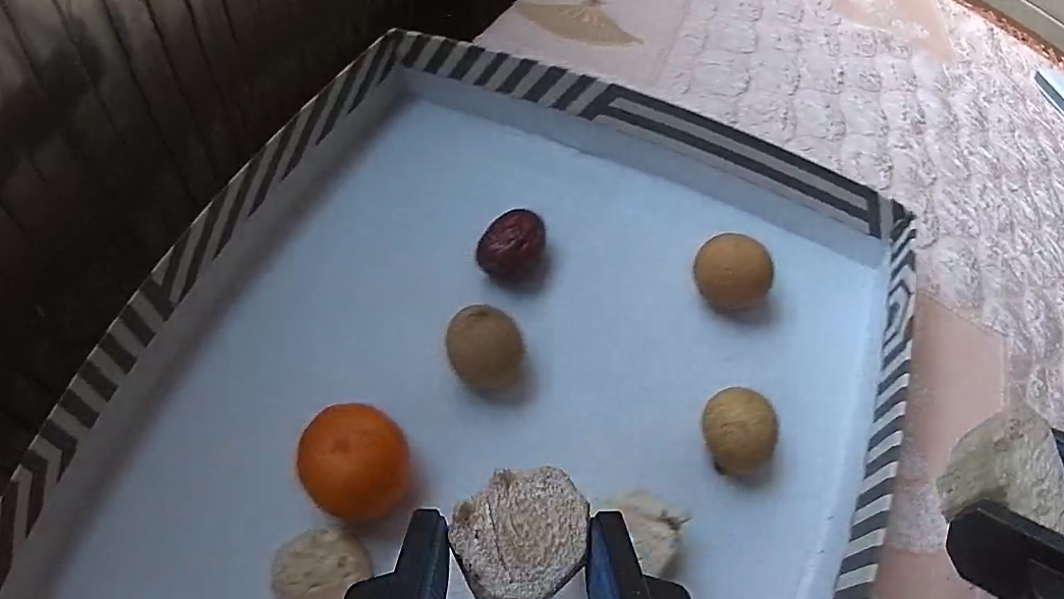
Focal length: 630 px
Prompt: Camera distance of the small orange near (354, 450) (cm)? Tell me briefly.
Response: The distance between the lens and the small orange near (354, 450) is 15.9 cm.

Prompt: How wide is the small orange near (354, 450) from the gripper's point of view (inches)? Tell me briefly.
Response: The small orange near (354, 450) has a width of 1.2 in.

